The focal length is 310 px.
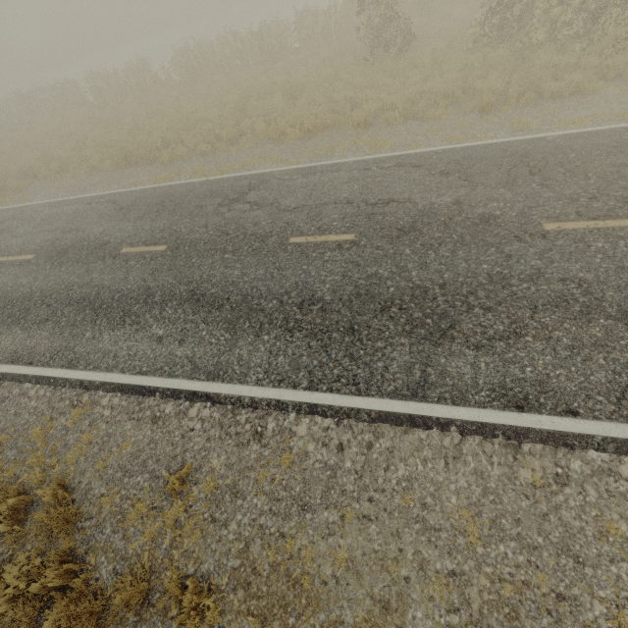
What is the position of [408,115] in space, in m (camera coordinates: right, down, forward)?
(3.03, -6.35, 10.04)

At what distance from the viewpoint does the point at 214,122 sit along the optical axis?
13.8 meters

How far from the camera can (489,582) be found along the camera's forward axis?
131 inches

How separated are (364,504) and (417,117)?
1106cm

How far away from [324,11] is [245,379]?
67.1 ft

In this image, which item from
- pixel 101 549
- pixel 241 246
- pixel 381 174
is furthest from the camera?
pixel 381 174

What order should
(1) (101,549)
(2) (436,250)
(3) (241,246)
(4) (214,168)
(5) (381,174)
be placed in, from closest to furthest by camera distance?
(1) (101,549) < (2) (436,250) < (3) (241,246) < (5) (381,174) < (4) (214,168)

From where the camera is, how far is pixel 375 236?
6.62 meters

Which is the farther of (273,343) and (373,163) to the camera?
(373,163)

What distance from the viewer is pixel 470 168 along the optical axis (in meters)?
7.43

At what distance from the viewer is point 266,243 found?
7352 millimetres

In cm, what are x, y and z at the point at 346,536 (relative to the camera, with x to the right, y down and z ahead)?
(40, 272, 384)

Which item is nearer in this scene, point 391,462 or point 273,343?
point 391,462

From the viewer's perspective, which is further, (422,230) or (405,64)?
(405,64)

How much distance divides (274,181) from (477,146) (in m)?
5.50

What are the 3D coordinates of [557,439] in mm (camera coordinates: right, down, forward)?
(3006, 1542, 3871)

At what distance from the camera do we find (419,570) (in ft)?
11.5

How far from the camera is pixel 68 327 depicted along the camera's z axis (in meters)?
7.26

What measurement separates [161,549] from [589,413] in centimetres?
580

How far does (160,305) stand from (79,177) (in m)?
11.7

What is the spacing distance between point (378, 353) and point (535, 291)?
268 cm

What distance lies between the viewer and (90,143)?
1598cm

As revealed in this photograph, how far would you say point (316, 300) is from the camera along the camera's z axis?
5953 millimetres
